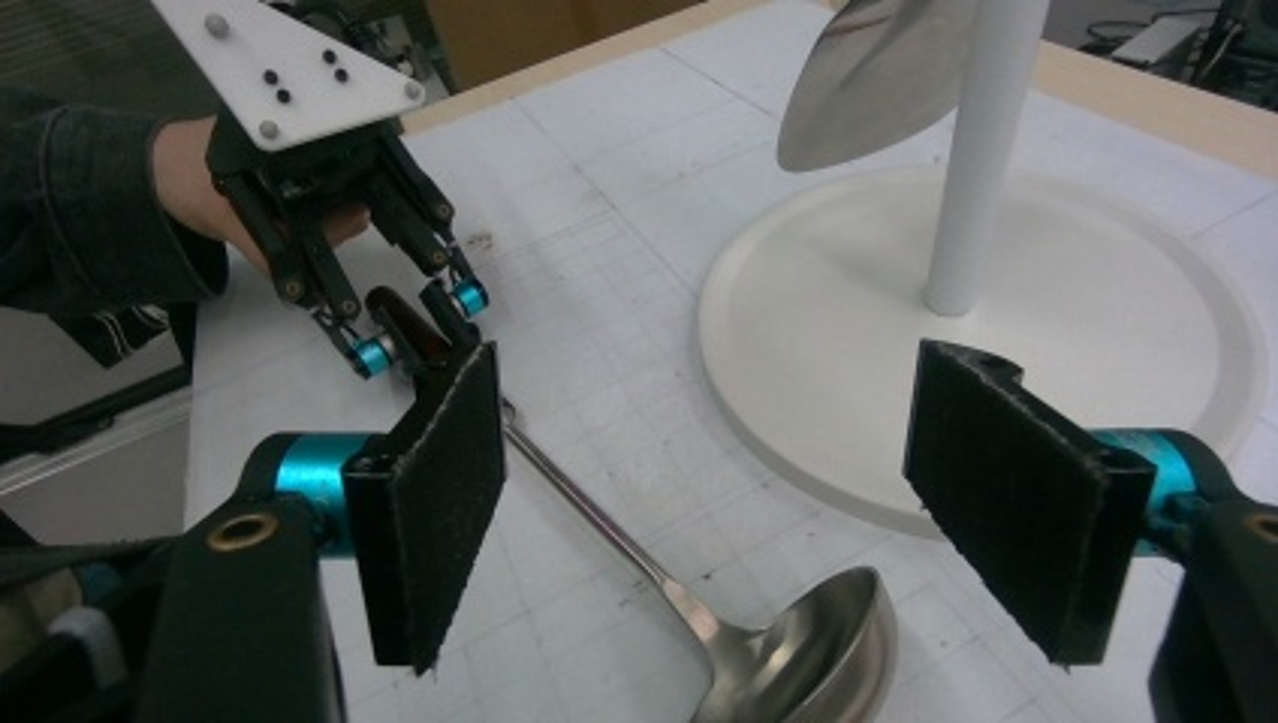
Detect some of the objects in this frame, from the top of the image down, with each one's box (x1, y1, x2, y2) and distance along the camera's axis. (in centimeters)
1. metal utensil: [778, 0, 977, 172]; 23.5 cm
2. white round stand: [699, 169, 1266, 536]; 27.9 cm
3. metal utensil: [503, 401, 898, 723]; 18.1 cm

